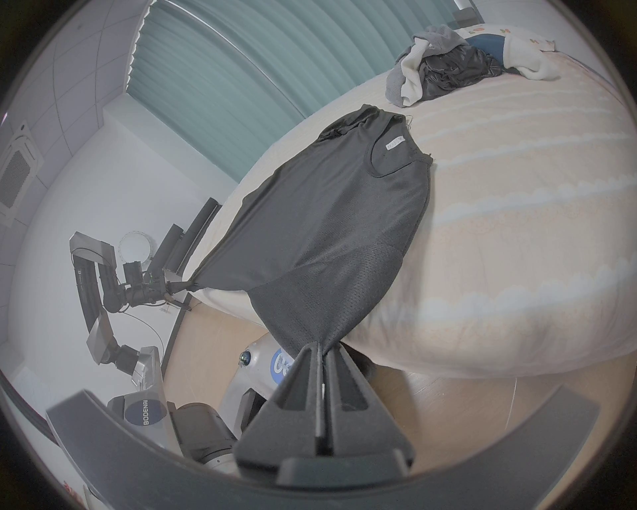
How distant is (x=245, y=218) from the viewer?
1.522ft

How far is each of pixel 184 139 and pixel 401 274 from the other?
3.209 meters

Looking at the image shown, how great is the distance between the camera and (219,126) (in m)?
1.668

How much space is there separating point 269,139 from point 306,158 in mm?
1825

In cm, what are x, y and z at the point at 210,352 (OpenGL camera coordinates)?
(-87.4, -78.9, -114.5)

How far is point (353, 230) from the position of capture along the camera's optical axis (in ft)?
0.572

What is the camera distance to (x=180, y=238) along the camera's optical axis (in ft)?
6.461

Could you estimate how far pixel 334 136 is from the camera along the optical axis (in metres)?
0.381

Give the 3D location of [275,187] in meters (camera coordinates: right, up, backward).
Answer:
(-0.114, 0.181, -0.440)

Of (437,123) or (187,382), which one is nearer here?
(437,123)

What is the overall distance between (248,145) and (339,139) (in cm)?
213.4

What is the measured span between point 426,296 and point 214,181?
2.972 m

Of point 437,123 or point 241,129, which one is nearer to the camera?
point 437,123

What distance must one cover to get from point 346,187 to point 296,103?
179.8 cm

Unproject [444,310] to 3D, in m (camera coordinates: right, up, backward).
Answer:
(0.087, -0.038, -0.099)

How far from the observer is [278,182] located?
0.449m

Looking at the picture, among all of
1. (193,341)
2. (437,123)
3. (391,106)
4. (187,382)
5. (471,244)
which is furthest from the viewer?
(193,341)

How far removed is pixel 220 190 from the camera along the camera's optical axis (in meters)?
2.363

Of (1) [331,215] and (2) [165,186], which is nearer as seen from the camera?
(1) [331,215]

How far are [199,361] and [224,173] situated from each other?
257.6 centimetres

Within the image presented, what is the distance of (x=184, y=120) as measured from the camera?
1568 mm

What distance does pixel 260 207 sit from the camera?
435 millimetres

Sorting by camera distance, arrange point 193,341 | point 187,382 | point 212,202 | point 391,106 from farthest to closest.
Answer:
point 212,202
point 193,341
point 187,382
point 391,106
